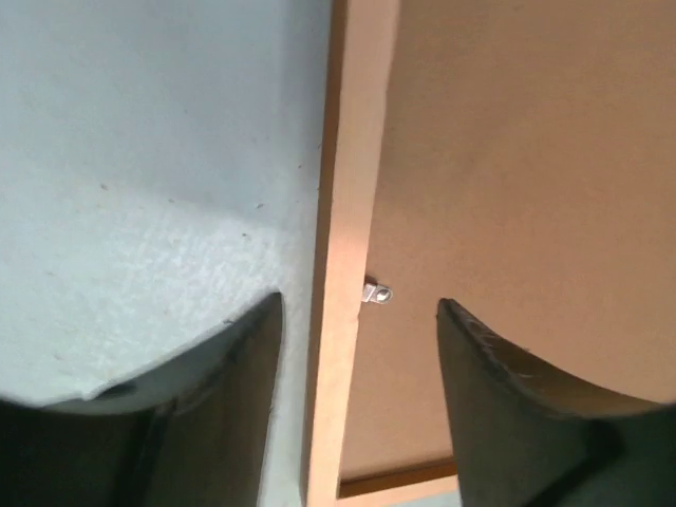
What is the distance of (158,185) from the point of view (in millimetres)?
152

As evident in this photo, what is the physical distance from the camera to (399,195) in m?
0.172

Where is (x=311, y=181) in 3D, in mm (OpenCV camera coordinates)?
(-9, -26, 163)

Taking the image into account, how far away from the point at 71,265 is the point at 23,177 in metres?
0.032

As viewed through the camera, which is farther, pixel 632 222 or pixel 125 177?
pixel 632 222

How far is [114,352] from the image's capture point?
0.179 m

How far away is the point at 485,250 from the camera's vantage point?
0.195 metres

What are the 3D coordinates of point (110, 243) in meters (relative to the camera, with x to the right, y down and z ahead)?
(-0.076, -0.003, 0.157)

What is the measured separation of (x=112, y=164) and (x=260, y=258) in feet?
0.189

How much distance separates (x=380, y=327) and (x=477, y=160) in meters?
0.083

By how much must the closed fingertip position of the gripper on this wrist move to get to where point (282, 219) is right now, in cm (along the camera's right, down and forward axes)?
(-2.8, -3.1, 1.8)

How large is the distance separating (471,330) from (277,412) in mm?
134

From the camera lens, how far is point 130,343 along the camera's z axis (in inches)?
7.04

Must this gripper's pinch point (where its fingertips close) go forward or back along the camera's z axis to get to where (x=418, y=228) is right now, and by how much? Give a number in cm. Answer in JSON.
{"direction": "forward", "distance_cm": 3.3}

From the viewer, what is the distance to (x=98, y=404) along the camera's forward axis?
0.218ft

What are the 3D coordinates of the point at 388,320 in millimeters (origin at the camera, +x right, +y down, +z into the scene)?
(23, 30, 201)

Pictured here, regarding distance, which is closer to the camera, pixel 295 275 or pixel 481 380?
pixel 481 380

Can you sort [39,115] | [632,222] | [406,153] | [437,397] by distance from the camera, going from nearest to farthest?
[39,115], [406,153], [632,222], [437,397]

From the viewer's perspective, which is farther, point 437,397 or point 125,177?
point 437,397

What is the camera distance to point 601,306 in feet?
0.751

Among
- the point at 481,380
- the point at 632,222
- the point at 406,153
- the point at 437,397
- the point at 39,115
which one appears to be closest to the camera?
the point at 481,380

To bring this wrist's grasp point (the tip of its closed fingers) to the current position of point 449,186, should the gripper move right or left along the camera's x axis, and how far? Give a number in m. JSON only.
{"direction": "right", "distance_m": 0.036}

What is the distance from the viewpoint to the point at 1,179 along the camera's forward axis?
14.1cm

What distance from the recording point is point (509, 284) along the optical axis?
0.208 meters

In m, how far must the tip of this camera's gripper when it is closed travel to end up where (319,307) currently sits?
0.038

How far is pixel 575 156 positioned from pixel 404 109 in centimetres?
8.0

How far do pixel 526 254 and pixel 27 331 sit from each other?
0.657ft
